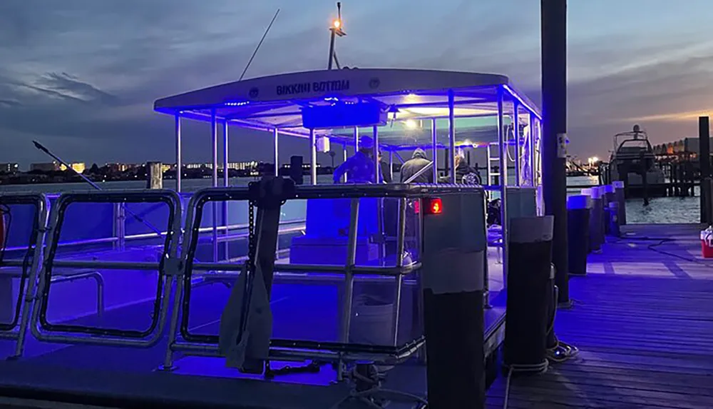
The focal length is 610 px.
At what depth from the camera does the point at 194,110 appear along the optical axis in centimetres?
725

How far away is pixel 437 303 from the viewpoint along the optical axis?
307cm

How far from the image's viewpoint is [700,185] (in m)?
18.4

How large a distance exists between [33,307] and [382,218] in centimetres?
341

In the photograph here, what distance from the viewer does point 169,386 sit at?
3.32 meters

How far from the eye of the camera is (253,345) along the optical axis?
3.31m

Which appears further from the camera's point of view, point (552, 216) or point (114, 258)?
point (114, 258)

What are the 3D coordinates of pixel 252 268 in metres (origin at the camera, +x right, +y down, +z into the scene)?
(-0.58, 0.35, 3.38)

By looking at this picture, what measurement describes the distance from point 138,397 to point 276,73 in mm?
4267

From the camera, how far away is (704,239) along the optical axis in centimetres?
1086

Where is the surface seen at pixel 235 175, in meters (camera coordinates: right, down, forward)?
(-1.74, -0.42, 8.83)

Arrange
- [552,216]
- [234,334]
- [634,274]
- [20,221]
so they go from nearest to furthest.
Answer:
[234,334]
[552,216]
[20,221]
[634,274]

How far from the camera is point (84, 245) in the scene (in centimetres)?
740

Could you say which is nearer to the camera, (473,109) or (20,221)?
(20,221)

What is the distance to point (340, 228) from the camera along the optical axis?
255 inches

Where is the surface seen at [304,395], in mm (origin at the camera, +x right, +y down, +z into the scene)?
(-264, 976, 3123)

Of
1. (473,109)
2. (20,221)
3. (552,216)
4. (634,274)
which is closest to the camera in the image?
(552,216)

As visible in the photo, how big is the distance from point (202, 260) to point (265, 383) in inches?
207

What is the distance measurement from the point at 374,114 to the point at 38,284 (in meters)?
4.07

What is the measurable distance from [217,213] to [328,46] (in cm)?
278

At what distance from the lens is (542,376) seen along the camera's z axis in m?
4.53

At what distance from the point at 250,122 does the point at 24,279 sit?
480 centimetres

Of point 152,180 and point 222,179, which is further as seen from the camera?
point 152,180
